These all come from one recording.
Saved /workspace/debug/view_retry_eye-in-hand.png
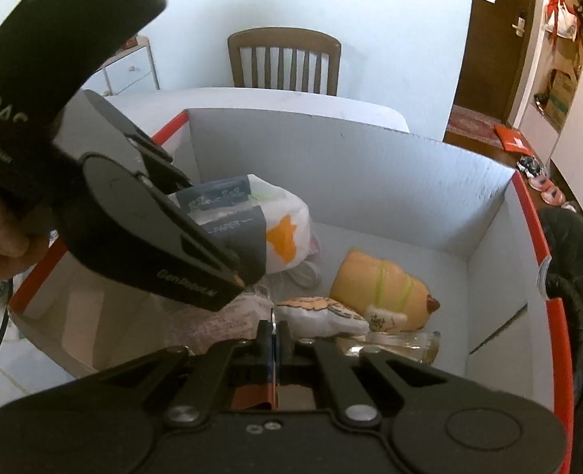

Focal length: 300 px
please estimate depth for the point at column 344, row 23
88.6 cm
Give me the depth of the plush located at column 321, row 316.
17.0 cm
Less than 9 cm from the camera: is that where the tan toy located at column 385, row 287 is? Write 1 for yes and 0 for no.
0
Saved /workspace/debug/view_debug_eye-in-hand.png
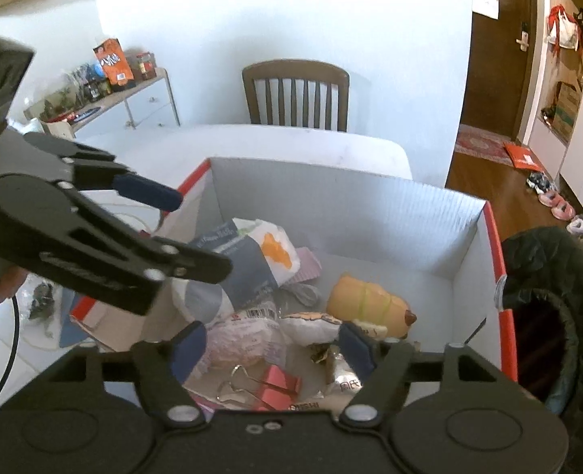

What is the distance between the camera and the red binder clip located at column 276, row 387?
20.9 cm
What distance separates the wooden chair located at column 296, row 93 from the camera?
115.8 cm
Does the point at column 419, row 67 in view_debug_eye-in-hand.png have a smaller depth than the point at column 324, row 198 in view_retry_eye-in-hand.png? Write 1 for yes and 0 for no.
0
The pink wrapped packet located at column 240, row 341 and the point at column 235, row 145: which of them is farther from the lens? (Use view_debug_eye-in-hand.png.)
the point at column 235, row 145
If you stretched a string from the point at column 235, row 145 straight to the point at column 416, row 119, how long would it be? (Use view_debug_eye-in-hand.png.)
88.4 cm
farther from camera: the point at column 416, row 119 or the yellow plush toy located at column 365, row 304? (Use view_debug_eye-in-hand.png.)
the point at column 416, row 119
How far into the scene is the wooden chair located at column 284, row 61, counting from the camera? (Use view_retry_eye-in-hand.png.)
104.4 cm
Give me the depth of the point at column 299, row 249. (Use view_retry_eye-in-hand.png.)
19.5 cm
